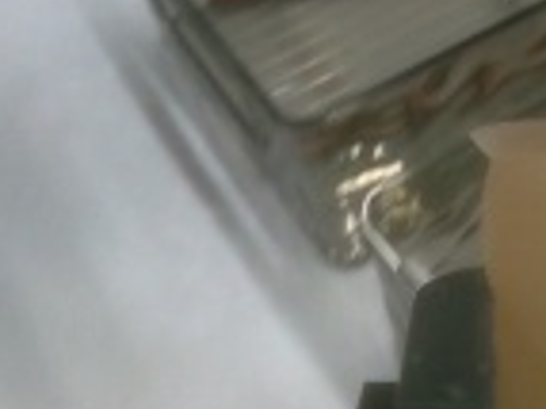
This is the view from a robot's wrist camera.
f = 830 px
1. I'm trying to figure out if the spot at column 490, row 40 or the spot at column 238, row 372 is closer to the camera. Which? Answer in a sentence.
Weighing the spot at column 490, row 40 against the spot at column 238, row 372 for camera distance, the nearer is the spot at column 490, row 40.
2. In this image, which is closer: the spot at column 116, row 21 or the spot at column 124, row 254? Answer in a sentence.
Between the spot at column 116, row 21 and the spot at column 124, row 254, the lens is nearest to the spot at column 124, row 254.
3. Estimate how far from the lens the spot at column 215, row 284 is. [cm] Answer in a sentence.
As far as I can tell, the spot at column 215, row 284 is 29.7 cm from the camera.
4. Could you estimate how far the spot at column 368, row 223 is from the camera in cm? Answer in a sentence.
Relative to the camera, the spot at column 368, row 223 sits at a depth of 20.6 cm.
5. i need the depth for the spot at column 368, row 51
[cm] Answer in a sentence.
Measured from the camera, the spot at column 368, row 51 is 34.3 cm away.
